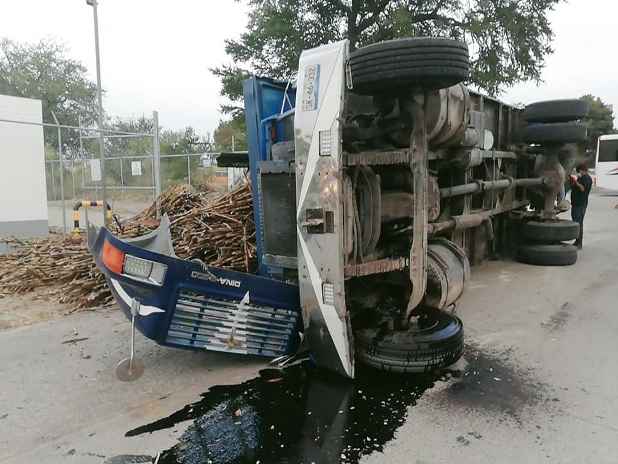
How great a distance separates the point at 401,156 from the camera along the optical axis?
3404mm

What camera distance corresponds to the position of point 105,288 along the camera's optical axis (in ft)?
18.8

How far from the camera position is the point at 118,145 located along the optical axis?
22812 millimetres

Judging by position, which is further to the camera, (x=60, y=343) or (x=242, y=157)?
(x=242, y=157)

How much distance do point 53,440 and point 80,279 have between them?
11.4ft

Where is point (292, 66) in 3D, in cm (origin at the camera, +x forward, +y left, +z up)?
(1870, 61, 619)

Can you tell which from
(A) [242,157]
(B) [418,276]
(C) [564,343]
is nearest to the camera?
(B) [418,276]

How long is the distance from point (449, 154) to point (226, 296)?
2.34 m

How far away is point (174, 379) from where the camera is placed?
3.65 meters

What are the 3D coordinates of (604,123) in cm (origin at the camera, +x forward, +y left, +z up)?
(4322, -2552, 940)

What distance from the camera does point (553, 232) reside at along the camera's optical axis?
7.48 m

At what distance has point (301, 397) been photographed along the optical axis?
335cm

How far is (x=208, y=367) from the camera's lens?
12.7ft

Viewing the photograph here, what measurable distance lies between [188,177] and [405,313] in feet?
44.6

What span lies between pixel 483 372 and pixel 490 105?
14.4ft

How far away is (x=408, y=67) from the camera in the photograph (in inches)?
123

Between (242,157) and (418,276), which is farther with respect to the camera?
(242,157)

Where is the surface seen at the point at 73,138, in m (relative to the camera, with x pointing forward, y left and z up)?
(26.52, 12.51, 4.98)

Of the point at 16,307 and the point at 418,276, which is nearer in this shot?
the point at 418,276

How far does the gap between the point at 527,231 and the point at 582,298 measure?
2.00 m

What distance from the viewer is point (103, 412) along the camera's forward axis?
3.17 metres

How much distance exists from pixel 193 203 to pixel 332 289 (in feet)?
14.9

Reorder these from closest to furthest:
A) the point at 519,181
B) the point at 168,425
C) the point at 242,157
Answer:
1. the point at 168,425
2. the point at 242,157
3. the point at 519,181
